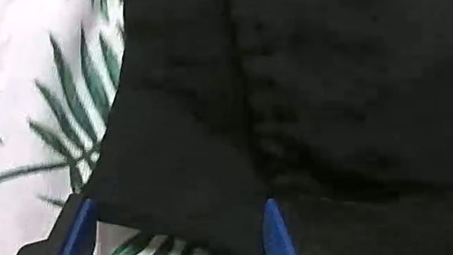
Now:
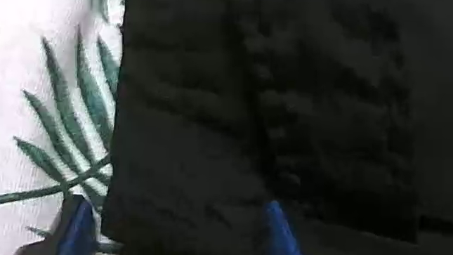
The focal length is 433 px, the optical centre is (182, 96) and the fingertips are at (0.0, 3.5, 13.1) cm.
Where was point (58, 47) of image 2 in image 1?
[64, 43]
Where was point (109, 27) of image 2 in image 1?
[109, 26]
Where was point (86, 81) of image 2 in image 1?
[90, 72]
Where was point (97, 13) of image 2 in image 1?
[98, 14]
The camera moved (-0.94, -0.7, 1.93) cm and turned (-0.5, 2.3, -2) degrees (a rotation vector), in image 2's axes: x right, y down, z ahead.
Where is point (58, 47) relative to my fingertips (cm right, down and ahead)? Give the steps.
In image 1: (64, 43)
Lens distortion: too large to triangulate
Depth ~ 14.2 cm
Right of the camera ~ -4.2 cm
Down from the camera ~ -1.7 cm
Offset = (right, down, depth) - fingertips = (-4.2, -1.7, 14.2) - (0.0, 3.5, 13.1) = (-4.2, -5.2, 1.1) cm
If I closed now, would that point be between the fingertips? no
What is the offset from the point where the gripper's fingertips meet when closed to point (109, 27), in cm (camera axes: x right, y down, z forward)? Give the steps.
In image 1: (109, 26)
Lens distortion: small
Corrected for the turn = (109, 26) rotated by (0.5, -2.3, 2) degrees = (93, 19)
Parallax in x = 93 - 109 = -16 px
Pixels from centre = 93 - 182 = -89 px
Depth = (focal length * move right - pixels from centre * move ahead) / parallax = (433 * (-0.94) - (-89) * 1.93) / (-16) = (-407.02 - (-171.77)) / (-16) = -235.25 / (-16) = 14.7 cm
Right of the camera = (x - centre x) * depth / focal length = (109 - 182) * 14.7 / 433 = -2.5 cm
Down from the camera = (y - centre y) * depth / focal length = (27 - 96) * 14.7 / 433 = -2.3 cm
Offset = (right, down, depth) - fingertips = (-2.5, -2.3, 14.7) - (0.0, 3.5, 13.1) = (-2.5, -5.8, 1.6) cm
If I closed now, would that point be between the fingertips? no
